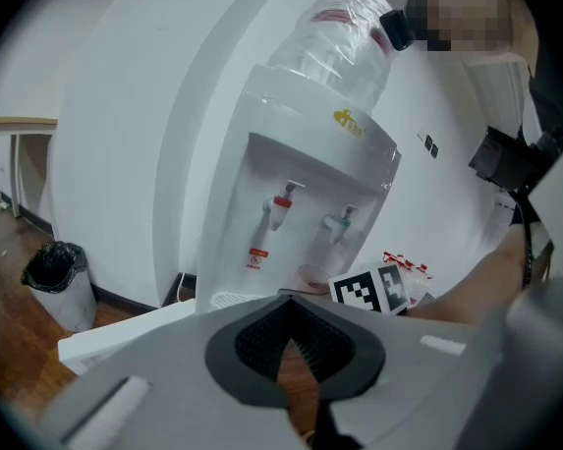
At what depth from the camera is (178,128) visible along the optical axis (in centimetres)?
33.2

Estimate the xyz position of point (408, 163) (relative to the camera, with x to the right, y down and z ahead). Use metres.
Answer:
(0.840, -0.406, 0.764)

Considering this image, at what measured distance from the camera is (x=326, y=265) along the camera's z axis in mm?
313

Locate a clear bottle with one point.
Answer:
[338,43]

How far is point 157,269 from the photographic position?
414 millimetres

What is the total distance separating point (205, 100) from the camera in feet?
1.358

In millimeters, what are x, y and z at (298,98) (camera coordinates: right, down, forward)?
(21, -161, 154)

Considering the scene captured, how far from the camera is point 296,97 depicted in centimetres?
15.3

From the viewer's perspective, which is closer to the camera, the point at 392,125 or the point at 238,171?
the point at 238,171

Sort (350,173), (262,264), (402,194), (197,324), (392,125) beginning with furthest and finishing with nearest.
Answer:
(402,194) > (392,125) > (262,264) > (350,173) > (197,324)

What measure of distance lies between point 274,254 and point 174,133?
429 millimetres

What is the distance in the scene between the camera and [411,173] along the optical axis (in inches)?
31.34

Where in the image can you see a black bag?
[57, 282]

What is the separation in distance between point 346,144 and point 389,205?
0.860 metres

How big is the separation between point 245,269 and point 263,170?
17.5 centimetres

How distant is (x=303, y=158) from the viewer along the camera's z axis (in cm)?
19.4

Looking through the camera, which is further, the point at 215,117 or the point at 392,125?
the point at 392,125

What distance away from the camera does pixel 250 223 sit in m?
0.228

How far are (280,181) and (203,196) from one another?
474 mm
